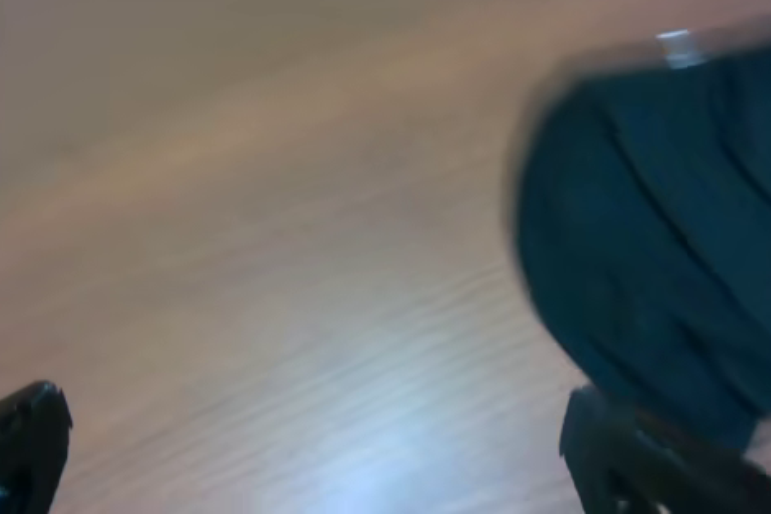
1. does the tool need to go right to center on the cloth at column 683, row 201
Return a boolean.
True
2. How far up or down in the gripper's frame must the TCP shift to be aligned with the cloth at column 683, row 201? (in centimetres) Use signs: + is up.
-6.3
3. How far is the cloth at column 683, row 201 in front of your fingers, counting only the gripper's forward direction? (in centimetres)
24.8
